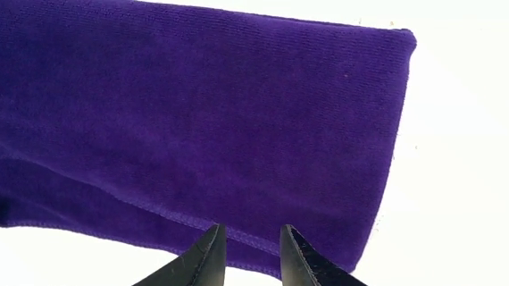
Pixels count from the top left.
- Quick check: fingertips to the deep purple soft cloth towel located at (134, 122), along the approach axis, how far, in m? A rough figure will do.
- Roughly 0.08 m.
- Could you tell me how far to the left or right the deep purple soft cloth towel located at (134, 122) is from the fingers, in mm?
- Left by 70 mm.
